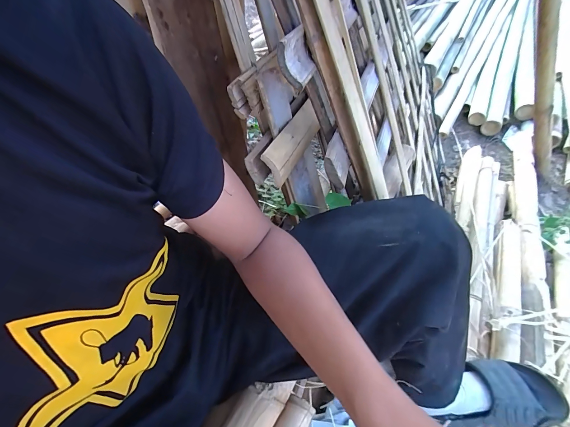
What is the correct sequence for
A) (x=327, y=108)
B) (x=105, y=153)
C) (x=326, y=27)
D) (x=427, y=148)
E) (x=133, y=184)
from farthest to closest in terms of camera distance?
(x=427, y=148) → (x=327, y=108) → (x=326, y=27) → (x=133, y=184) → (x=105, y=153)

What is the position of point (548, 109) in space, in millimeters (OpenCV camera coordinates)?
(1040, -411, 1142)

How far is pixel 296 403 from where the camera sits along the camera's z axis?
1.332ft

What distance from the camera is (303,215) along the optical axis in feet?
1.46

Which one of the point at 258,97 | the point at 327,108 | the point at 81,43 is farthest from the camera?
the point at 327,108

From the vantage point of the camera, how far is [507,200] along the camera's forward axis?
1252mm

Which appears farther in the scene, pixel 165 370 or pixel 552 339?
pixel 552 339

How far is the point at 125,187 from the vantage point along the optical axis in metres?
0.20

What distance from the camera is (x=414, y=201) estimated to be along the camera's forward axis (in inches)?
13.92

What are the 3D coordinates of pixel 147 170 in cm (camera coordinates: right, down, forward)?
(-9.9, -3.1, 20.8)

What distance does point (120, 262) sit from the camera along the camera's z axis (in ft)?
0.71

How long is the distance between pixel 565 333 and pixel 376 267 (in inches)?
32.28

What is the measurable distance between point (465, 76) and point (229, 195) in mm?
2066

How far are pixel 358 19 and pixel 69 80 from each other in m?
0.59

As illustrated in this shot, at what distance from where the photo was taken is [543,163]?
50.78 inches

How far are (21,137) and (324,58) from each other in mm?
303

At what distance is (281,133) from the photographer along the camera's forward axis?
0.39 metres

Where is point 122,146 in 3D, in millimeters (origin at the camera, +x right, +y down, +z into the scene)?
(-104, -43, 184)

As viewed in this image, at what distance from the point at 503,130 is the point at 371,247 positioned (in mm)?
1729

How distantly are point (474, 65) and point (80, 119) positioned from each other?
2.22 m

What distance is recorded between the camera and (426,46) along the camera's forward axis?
185.4cm

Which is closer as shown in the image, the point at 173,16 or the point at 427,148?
the point at 173,16
